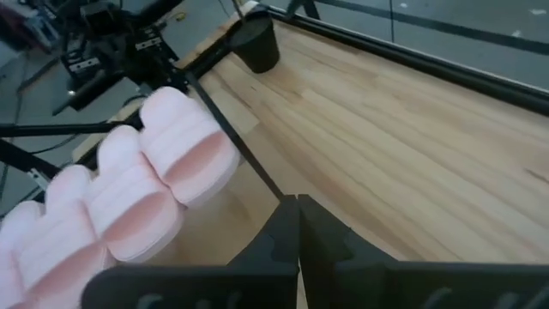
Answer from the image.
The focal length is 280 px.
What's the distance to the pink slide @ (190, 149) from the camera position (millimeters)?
316
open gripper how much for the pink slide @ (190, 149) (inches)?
3.5
